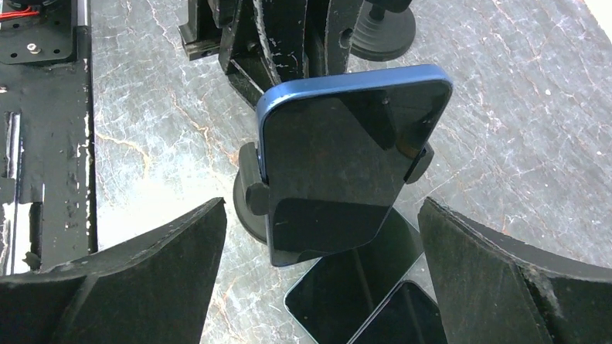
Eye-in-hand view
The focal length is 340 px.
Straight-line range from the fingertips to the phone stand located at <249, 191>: 1.4 inches.
